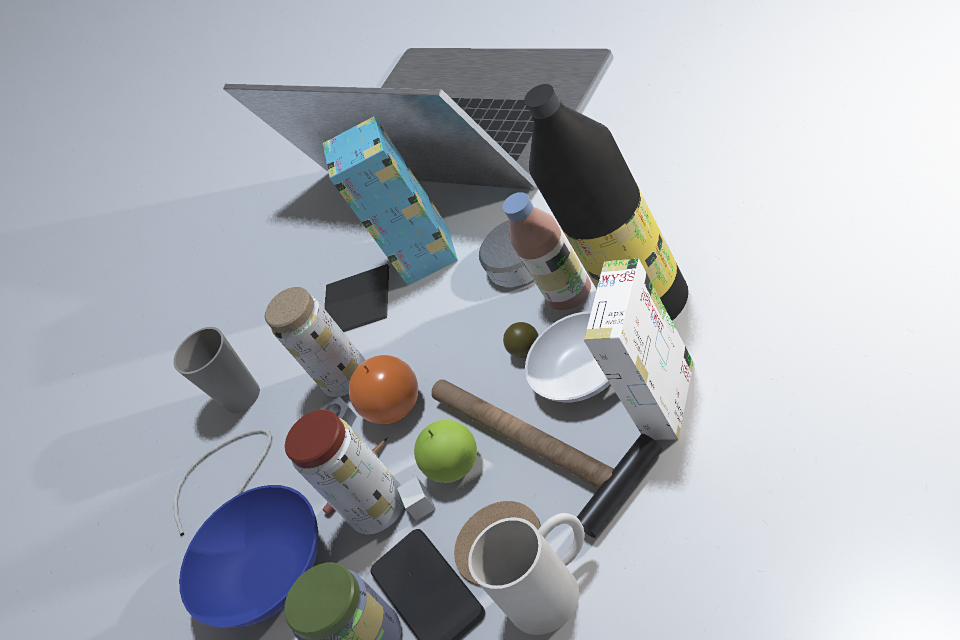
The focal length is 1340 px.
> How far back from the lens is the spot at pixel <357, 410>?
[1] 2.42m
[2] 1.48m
2
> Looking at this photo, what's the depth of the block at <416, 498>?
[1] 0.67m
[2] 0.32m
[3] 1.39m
3
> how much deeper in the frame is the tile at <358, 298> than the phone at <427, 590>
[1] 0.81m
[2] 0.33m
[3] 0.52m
2
